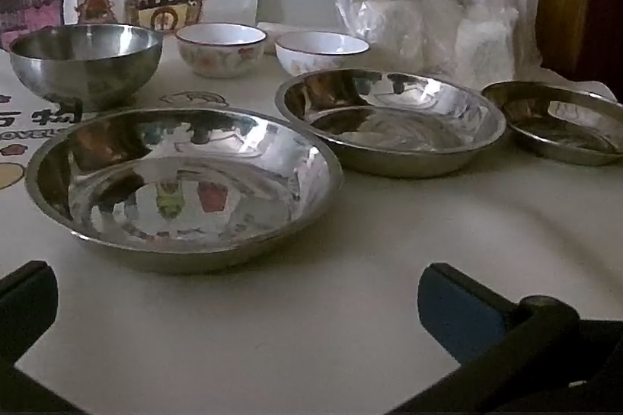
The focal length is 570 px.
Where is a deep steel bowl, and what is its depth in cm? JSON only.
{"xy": [97, 67], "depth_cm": 39.5}
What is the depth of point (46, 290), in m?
0.113
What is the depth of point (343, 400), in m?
0.187
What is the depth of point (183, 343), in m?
0.214
